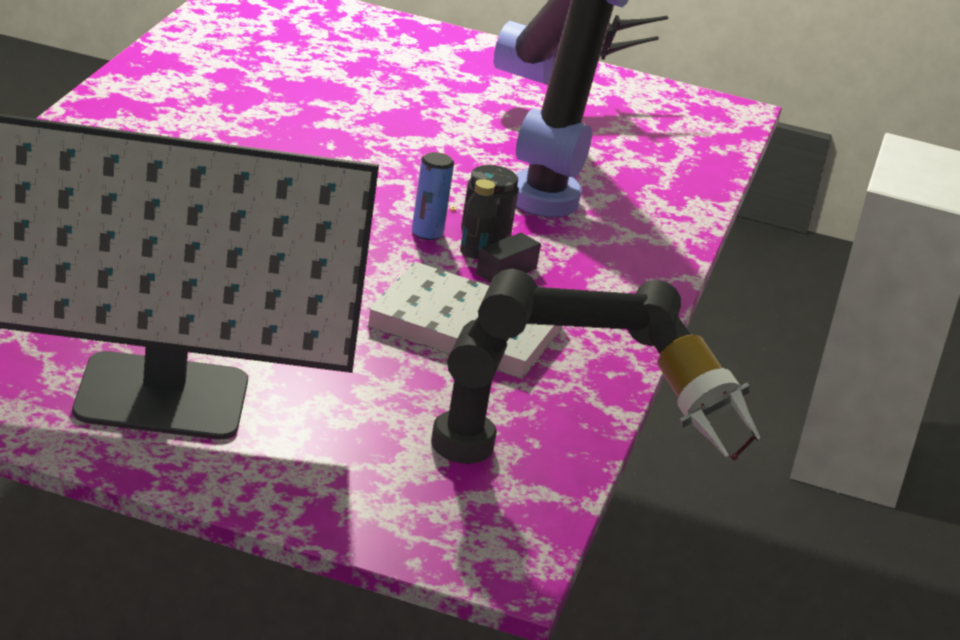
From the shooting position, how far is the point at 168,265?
8.531ft

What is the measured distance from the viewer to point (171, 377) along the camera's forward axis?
2.700 m

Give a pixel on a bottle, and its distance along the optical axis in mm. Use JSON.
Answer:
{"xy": [479, 219], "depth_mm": 3128}

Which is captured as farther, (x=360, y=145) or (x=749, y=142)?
(x=749, y=142)

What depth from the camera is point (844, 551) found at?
4.239 metres

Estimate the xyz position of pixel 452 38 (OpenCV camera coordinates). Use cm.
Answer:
(-5.4, -54.9, 391.2)

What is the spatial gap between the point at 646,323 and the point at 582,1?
73.7 centimetres

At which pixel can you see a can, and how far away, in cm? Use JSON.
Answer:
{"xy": [432, 195], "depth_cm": 315.0}

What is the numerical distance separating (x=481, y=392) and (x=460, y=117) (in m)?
1.073

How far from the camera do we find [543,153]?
3.276 m

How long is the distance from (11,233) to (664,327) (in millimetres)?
867

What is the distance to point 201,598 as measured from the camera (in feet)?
12.508

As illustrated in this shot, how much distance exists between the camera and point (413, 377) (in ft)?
9.321

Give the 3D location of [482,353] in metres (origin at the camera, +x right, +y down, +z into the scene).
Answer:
(0.003, 0.043, 2.589)

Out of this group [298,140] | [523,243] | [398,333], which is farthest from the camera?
[298,140]

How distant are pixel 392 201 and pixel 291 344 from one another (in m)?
0.680

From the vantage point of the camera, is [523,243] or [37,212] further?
[523,243]

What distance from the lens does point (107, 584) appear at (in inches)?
149.96

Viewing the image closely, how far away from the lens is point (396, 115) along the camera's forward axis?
11.731ft
